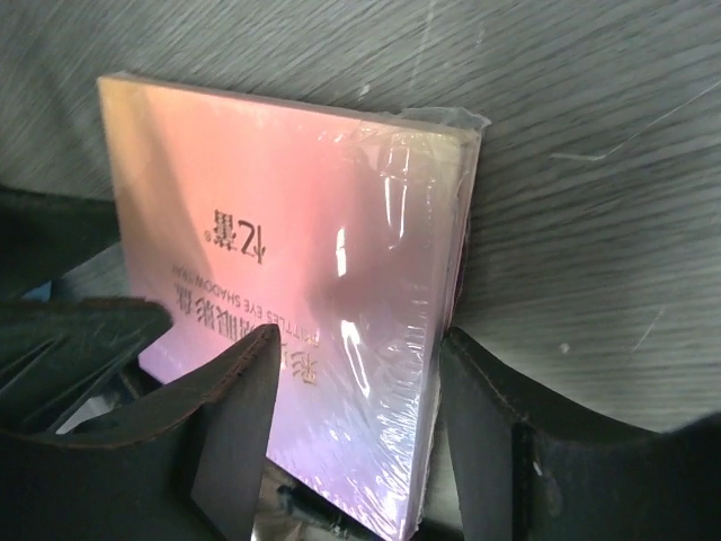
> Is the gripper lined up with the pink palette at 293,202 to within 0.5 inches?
No
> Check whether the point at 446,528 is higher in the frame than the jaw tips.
No
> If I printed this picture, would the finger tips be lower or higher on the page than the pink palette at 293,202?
Lower
